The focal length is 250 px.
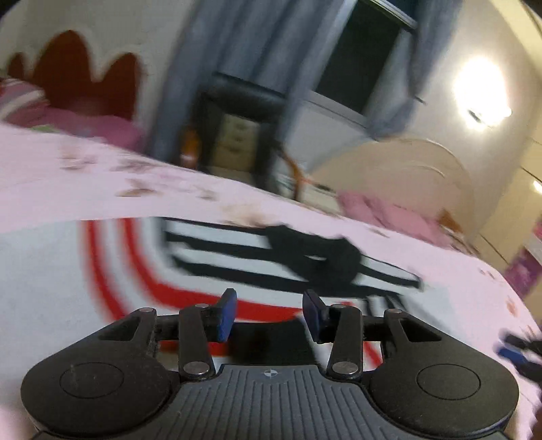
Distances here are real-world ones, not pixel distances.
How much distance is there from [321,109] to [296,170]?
640mm

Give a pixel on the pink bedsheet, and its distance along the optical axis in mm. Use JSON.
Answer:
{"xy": [102, 190], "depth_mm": 251}

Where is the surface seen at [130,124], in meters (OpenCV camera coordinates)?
(-0.841, -0.657, 1.244)

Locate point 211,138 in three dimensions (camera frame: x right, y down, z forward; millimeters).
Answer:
(-294, -464, 1151)

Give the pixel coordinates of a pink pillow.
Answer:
(20, 98)

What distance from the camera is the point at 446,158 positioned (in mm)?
1647

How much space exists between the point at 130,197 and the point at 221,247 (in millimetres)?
128

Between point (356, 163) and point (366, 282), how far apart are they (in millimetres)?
1496

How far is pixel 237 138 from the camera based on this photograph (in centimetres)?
120.8

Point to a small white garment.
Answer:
(51,271)

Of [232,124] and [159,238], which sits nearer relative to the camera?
[159,238]

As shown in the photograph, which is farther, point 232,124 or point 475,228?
point 475,228

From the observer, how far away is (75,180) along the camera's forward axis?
0.241 m

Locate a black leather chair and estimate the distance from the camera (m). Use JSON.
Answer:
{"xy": [237, 112], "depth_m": 1.155}

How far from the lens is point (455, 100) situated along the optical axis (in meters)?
1.388

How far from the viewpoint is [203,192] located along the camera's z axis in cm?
32.9

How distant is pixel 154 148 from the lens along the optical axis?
4.336ft

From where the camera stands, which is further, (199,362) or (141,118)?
(141,118)

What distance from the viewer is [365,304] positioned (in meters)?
0.269

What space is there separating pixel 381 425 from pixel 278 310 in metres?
0.183

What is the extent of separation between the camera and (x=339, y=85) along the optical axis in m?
1.425
